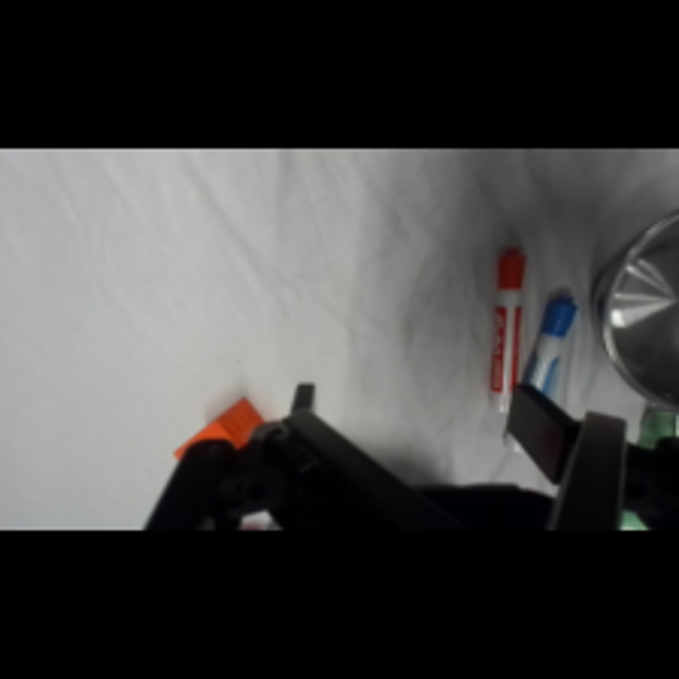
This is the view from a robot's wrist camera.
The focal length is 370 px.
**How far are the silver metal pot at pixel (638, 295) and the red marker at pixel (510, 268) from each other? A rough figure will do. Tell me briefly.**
Straight line: 87 mm.

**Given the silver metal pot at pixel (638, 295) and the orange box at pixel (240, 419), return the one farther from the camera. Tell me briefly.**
The orange box is further away.

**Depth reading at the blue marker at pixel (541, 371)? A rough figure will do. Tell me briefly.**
I'd estimate 282 mm.

